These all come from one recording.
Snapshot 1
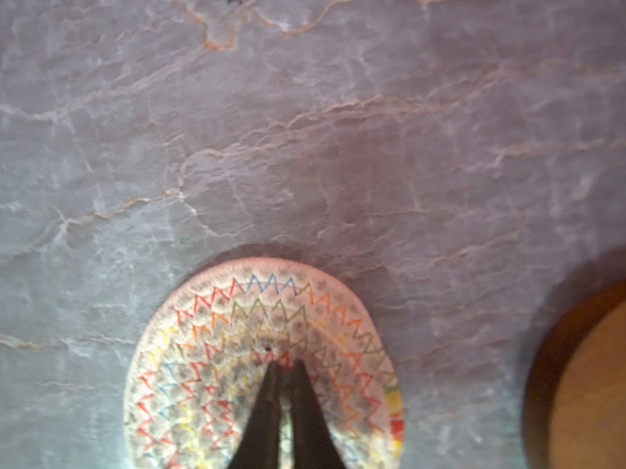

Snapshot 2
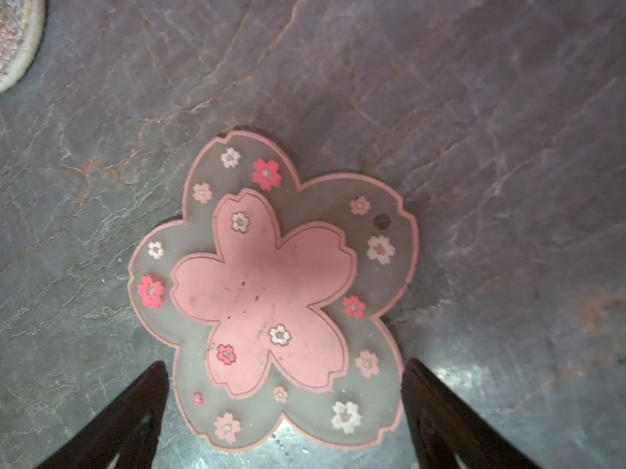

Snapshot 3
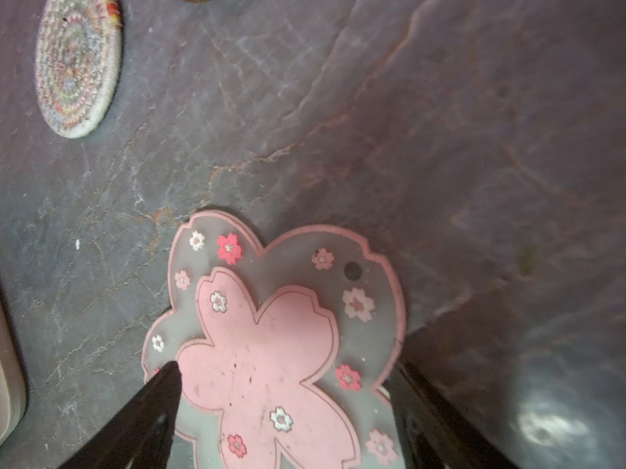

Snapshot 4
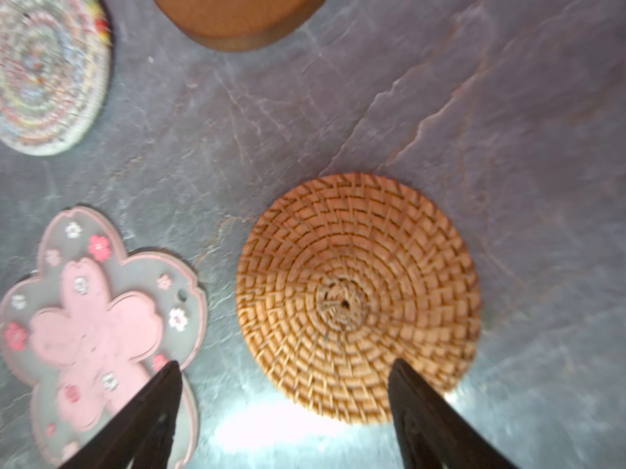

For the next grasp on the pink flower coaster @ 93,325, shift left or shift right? left
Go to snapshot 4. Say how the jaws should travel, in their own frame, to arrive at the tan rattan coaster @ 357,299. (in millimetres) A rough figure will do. right by 36, up by 7, forward by 30
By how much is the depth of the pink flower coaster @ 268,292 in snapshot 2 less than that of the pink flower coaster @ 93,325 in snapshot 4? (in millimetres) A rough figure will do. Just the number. 26
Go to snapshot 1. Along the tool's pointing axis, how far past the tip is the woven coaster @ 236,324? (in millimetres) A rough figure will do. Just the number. 12
